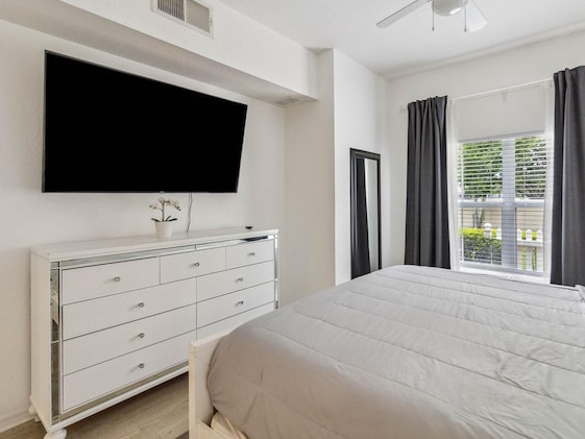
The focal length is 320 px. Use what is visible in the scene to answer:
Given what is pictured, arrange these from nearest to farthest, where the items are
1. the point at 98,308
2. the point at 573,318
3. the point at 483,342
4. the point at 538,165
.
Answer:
the point at 483,342 → the point at 573,318 → the point at 98,308 → the point at 538,165

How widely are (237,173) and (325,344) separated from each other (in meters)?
2.02

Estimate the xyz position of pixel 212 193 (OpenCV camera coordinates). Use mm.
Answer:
(-701, -229, 2865)

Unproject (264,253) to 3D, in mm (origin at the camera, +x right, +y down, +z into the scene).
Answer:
(-239, 297, 2786)

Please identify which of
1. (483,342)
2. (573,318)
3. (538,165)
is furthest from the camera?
(538,165)

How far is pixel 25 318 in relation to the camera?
6.52ft

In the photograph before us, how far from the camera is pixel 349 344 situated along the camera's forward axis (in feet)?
3.94

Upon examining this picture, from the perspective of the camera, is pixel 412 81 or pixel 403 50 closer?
pixel 403 50

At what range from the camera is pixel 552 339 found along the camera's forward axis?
1.21m

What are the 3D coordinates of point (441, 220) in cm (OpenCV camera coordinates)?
(162, 1, 342)

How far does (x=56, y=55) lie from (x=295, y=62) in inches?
74.0

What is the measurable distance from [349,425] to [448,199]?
3.06 meters

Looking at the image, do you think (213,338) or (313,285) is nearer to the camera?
(213,338)

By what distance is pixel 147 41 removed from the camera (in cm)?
212

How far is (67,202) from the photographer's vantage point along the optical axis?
2136 millimetres

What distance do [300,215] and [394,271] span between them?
139 cm

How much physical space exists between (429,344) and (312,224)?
7.46ft

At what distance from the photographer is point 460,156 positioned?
3.47 meters

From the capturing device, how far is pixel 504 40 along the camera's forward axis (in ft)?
9.62

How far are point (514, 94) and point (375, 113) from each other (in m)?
1.39

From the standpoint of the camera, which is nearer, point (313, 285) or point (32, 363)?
point (32, 363)

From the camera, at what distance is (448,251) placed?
11.1 feet

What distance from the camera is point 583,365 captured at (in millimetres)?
1012
